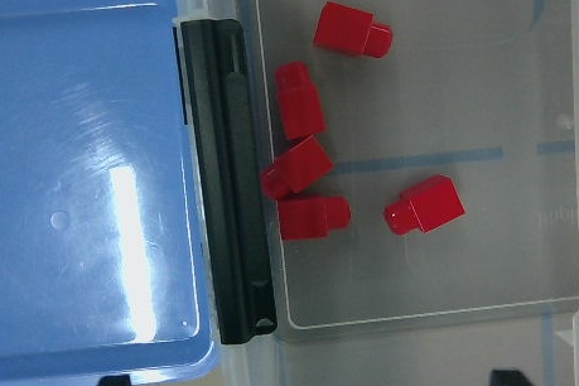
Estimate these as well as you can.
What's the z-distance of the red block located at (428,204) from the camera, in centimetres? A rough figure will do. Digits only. 46
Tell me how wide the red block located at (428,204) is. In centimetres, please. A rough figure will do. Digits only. 4
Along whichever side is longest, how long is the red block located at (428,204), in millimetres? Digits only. 58
